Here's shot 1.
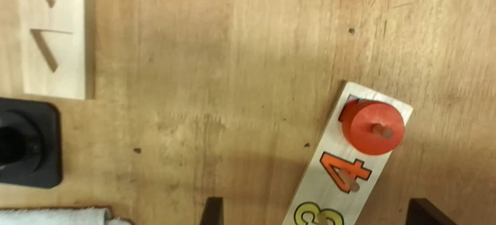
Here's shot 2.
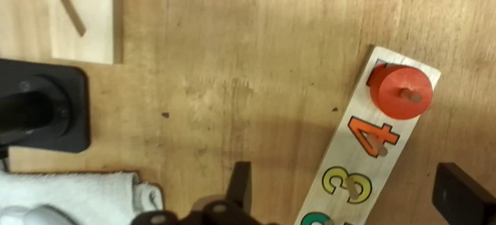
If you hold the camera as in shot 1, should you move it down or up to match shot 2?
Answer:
down
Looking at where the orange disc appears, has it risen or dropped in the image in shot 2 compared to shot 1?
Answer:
risen
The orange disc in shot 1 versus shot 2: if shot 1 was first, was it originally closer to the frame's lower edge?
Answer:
yes
